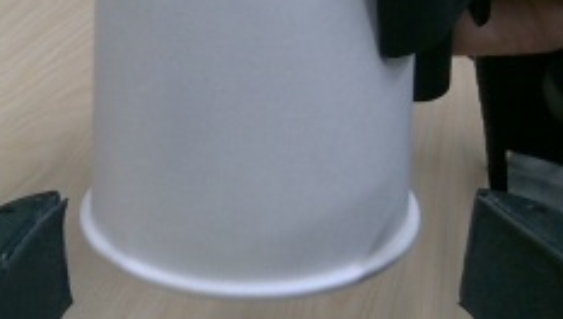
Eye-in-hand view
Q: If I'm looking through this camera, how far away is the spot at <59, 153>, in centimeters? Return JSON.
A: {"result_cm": 26.7}
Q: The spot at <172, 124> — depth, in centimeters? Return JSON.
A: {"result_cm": 9.7}
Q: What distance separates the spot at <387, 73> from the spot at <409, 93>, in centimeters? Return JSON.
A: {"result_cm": 1.3}
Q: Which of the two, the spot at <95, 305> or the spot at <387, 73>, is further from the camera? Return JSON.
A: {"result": "spot at <95, 305>"}
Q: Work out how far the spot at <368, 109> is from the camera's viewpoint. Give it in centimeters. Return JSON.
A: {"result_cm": 10.5}
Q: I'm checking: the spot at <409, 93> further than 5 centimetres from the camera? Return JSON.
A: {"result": true}
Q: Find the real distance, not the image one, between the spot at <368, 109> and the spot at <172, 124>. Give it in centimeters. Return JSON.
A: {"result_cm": 3.8}
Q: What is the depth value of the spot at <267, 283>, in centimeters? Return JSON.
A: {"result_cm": 10.4}
